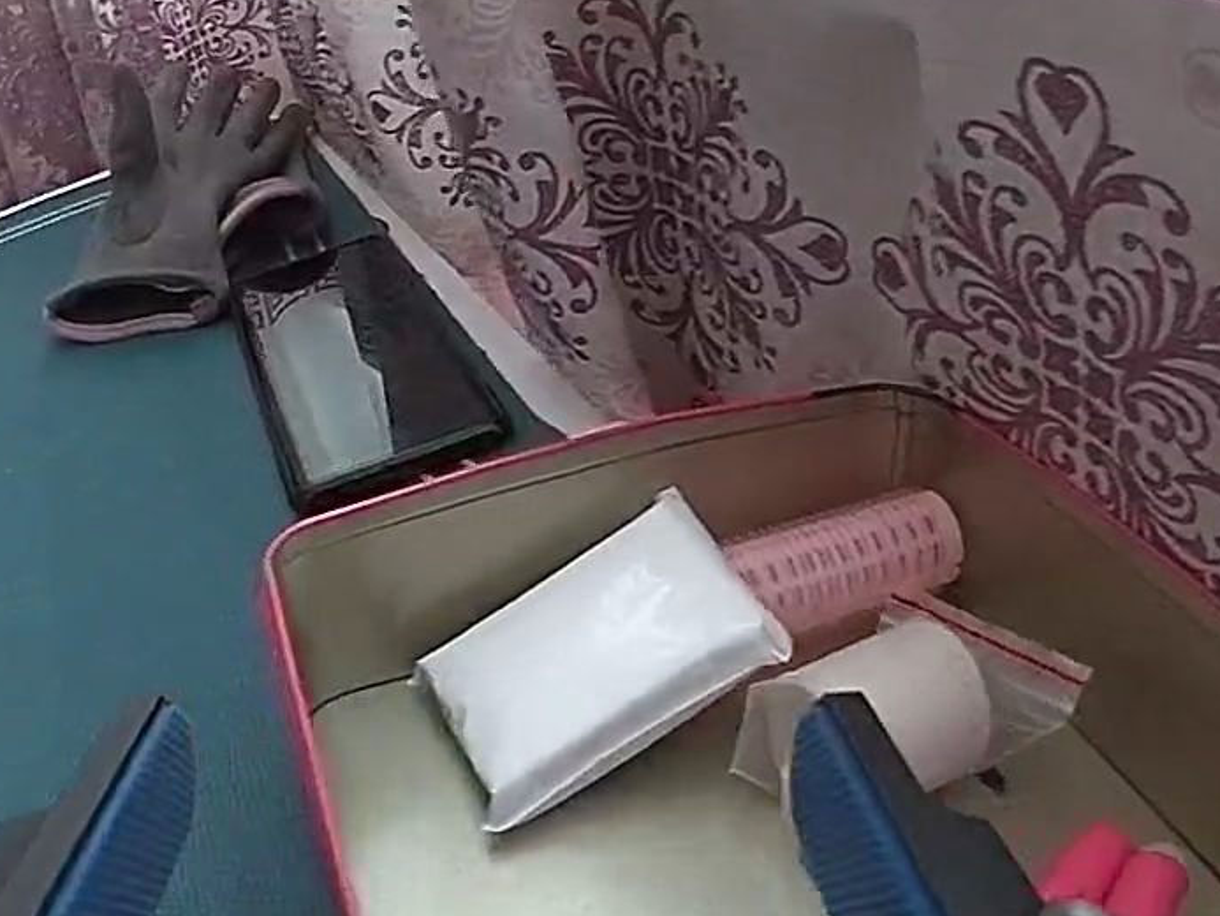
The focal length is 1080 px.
### To push the pink roller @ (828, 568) out of the shot without it ever being centred, should the camera turn left or right? Format: JSON
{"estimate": "left"}

### If a scanner moves across this frame left to right, which of the pink roller or the white packet @ (583, 672) gets scanned earlier? Format: JSON
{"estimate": "the white packet"}

